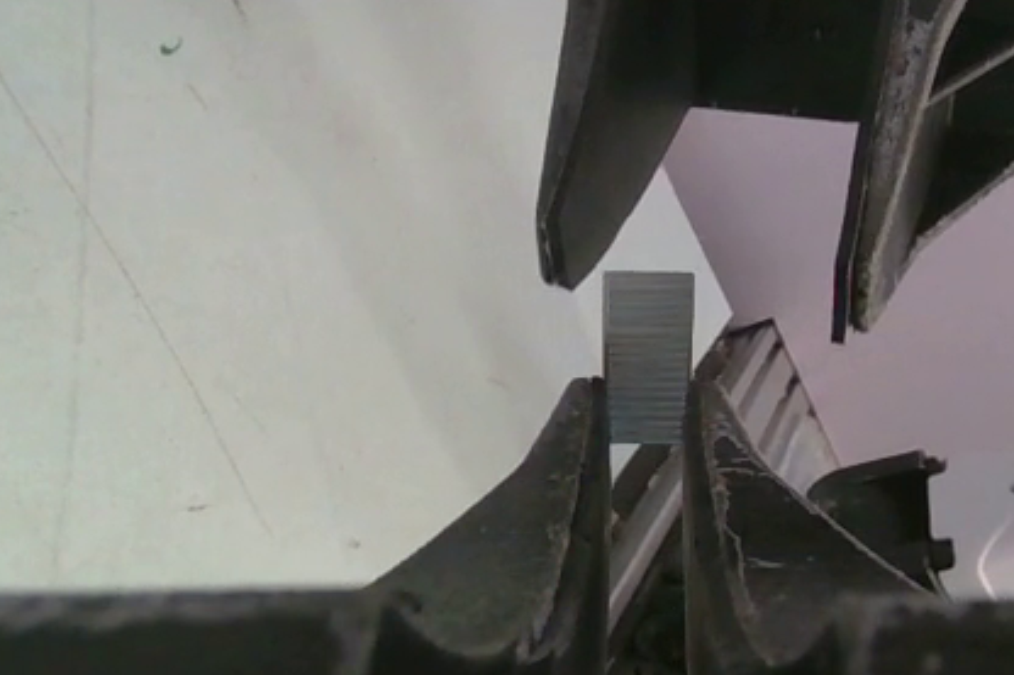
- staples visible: true
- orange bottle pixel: no orange bottle in this image
